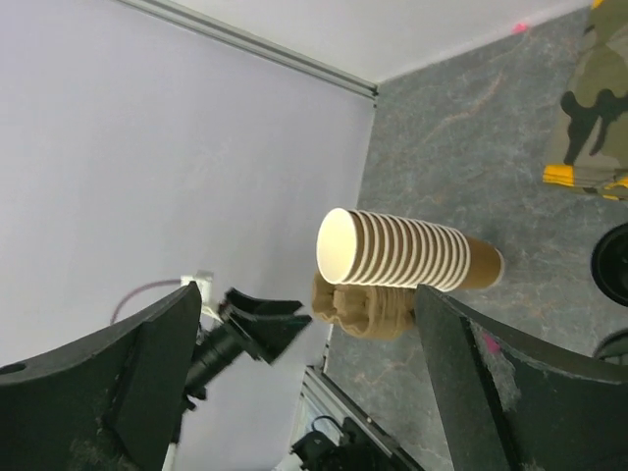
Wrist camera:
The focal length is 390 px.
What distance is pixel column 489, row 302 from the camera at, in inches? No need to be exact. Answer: 22 in or so.
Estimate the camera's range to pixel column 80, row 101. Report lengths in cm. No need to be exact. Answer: Around 72 cm.
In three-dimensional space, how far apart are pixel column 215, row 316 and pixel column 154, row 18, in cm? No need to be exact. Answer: ~60 cm
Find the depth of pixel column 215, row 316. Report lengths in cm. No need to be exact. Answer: Around 56 cm.
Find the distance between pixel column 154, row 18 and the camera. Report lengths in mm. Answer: About 749 mm.
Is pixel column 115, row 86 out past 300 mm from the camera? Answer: yes
